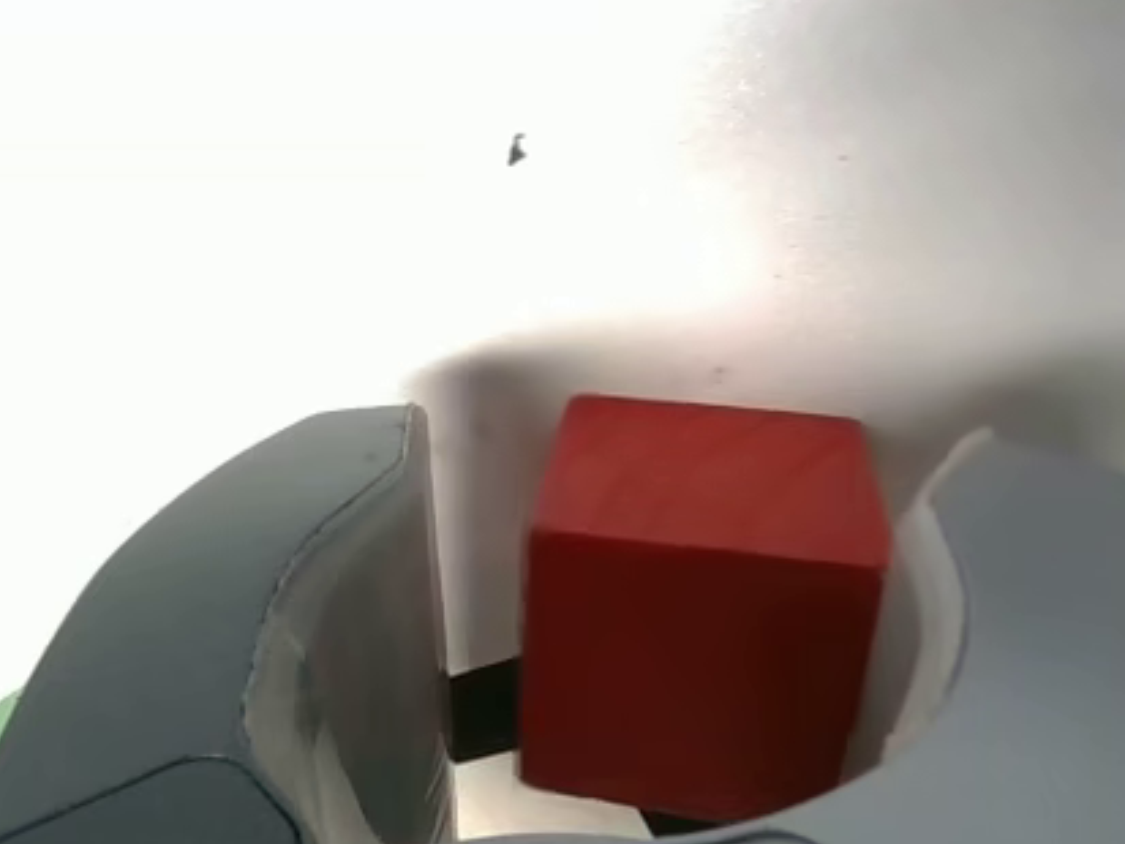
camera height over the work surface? 145 millimeters
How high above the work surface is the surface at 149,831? 100 millimeters
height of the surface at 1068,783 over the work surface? 90 millimeters
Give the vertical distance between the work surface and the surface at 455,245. 0 millimeters
